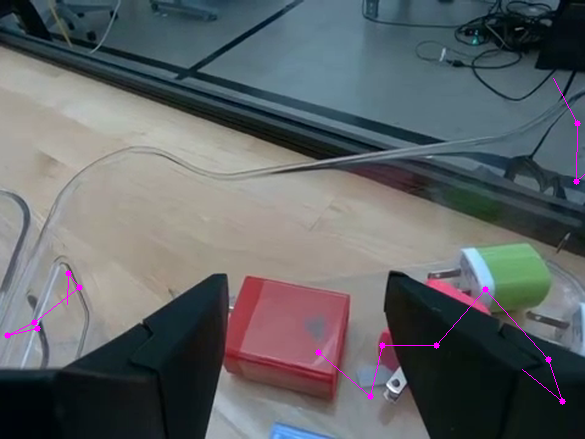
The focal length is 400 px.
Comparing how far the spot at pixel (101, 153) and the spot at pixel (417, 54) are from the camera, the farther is the spot at pixel (417, 54).
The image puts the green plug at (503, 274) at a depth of 18.8 cm.
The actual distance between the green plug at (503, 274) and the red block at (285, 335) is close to 10.5 cm.
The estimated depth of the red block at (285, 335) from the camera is 18.4 cm.
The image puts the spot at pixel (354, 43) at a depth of 227.7 cm.
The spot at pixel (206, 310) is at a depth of 8.1 cm.
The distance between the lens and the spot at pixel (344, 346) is 19.6 cm.
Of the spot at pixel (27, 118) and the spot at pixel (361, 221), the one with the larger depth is the spot at pixel (27, 118).
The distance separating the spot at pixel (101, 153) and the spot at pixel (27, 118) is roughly 13.0 cm.
